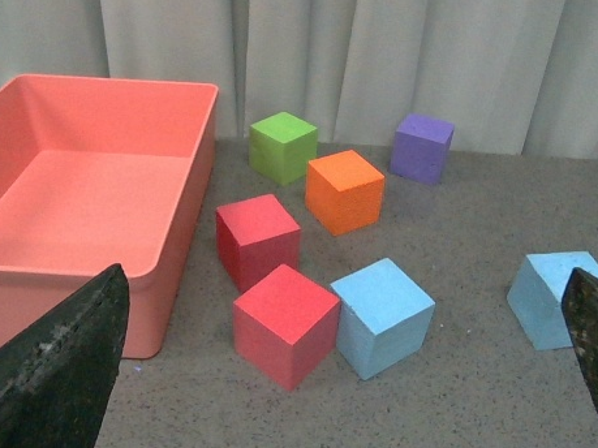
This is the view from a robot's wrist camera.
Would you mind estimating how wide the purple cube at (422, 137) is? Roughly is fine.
Looks like 6 centimeters.
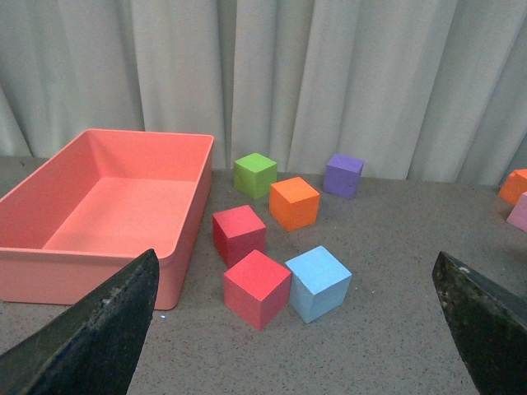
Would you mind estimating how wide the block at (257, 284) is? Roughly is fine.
Looks like 8 centimeters.
